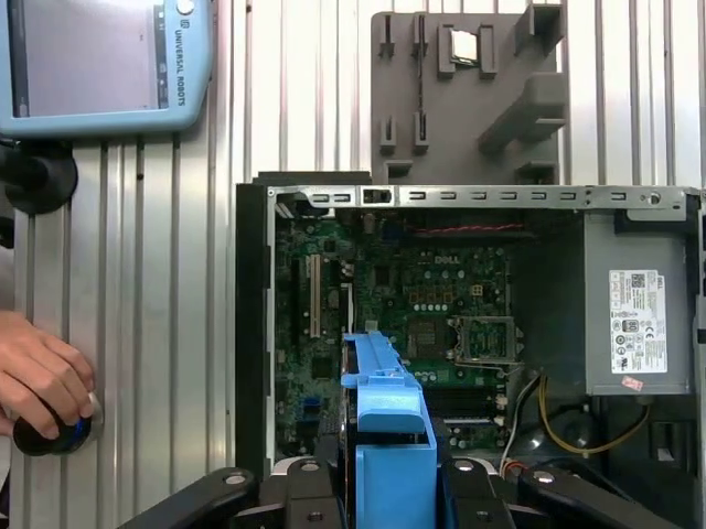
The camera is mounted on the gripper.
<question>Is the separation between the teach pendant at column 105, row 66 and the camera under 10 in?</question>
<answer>no</answer>
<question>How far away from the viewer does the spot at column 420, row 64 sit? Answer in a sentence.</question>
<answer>The estimated depth of the spot at column 420, row 64 from the camera is 47.3 cm.</answer>
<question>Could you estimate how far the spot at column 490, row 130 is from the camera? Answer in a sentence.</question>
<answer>The spot at column 490, row 130 is at a depth of 44.2 cm.</answer>
